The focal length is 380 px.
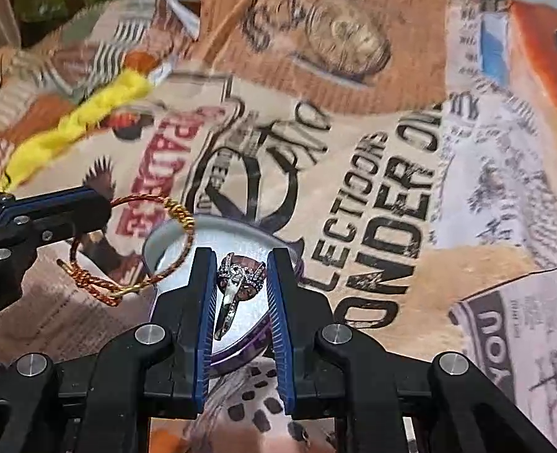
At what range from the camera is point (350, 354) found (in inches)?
3.05

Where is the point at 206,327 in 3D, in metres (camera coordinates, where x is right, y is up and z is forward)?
(-0.017, -0.025, 0.089)

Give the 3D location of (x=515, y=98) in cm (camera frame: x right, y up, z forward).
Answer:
(27.8, 13.2, 36.2)

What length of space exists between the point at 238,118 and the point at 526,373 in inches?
15.38

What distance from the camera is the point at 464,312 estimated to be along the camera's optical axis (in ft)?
0.633

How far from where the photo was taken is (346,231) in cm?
26.6

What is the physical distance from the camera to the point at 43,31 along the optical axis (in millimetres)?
1289

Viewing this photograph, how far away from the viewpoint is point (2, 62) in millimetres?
718

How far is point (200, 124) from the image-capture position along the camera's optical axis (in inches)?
13.15

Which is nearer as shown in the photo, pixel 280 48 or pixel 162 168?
pixel 162 168

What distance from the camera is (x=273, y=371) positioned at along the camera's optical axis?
20.5cm

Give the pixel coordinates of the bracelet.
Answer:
(179, 219)

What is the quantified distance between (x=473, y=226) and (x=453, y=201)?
31mm

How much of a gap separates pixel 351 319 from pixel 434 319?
0.171 ft

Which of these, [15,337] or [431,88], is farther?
[431,88]

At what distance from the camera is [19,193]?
311 mm

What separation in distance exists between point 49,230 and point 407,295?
19.9cm

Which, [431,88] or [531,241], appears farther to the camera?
[431,88]
